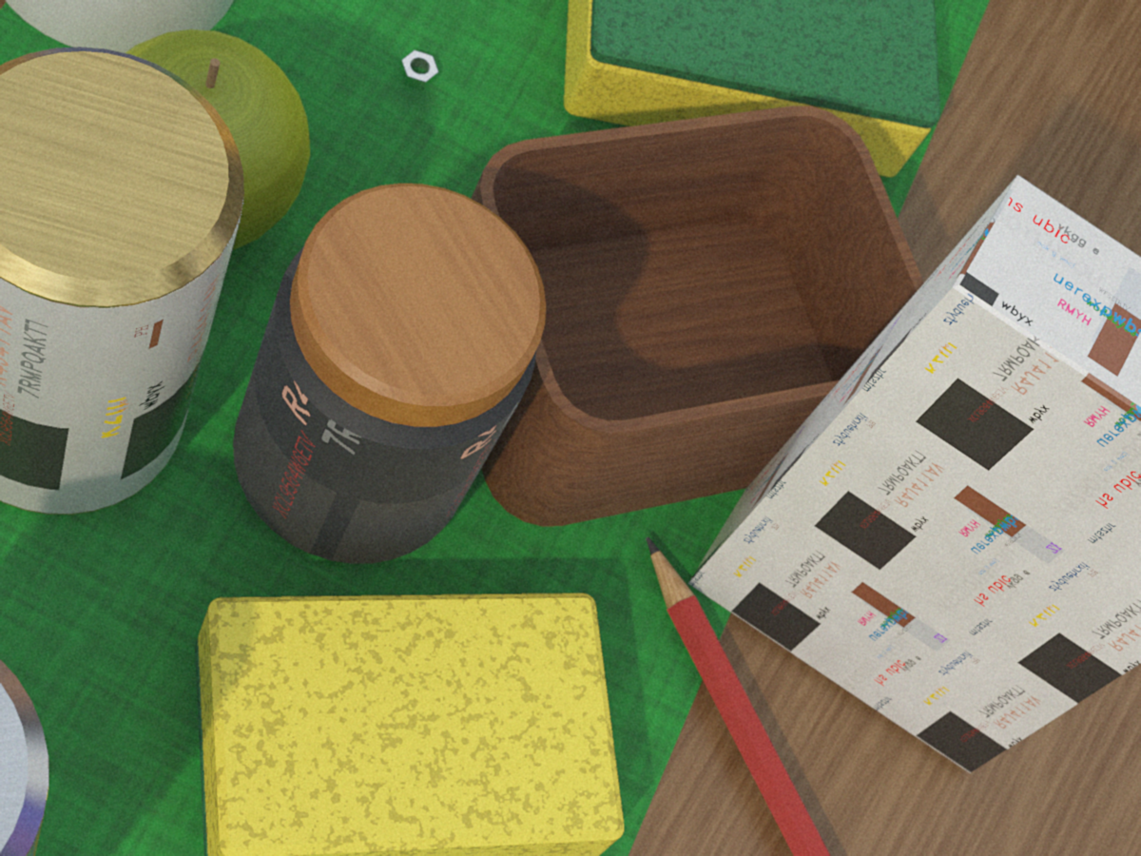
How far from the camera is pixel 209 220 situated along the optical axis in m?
0.46

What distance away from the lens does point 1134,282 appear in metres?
0.46

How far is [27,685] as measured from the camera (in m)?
0.53

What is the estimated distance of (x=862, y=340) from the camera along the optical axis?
0.61m

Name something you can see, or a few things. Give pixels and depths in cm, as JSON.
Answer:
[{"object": "bin", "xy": [687, 301], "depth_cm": 62.9}, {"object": "jar", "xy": [387, 372], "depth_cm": 48.1}]

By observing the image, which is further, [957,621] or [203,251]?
[957,621]

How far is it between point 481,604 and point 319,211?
0.14 m

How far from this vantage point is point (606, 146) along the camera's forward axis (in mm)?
575

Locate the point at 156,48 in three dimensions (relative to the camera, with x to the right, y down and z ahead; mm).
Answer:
(-110, -100, 558)

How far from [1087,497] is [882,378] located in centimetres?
5.3

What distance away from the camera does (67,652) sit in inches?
21.03

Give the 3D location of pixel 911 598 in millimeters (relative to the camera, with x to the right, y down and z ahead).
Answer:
(87, 44, 539)

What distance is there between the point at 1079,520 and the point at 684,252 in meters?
0.19

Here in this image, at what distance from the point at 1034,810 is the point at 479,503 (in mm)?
179

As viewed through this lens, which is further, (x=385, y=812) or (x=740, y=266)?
(x=740, y=266)

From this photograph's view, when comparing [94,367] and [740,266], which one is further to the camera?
[740,266]

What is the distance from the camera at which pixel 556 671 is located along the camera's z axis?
53.5 cm

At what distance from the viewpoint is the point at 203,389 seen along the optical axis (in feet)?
1.89
